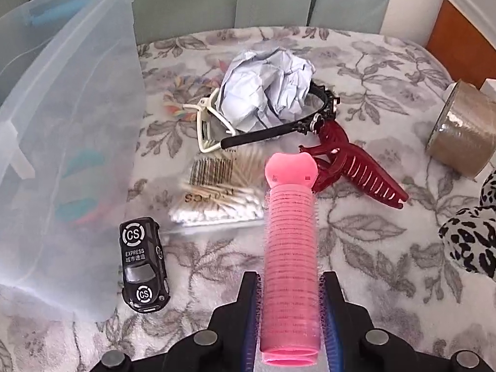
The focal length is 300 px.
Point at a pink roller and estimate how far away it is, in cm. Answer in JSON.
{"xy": [291, 312], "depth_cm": 10.1}
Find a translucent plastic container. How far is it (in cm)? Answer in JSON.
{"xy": [56, 145], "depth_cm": 14.1}
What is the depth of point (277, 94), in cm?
24.5
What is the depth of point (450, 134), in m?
0.217
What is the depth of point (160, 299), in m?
0.181
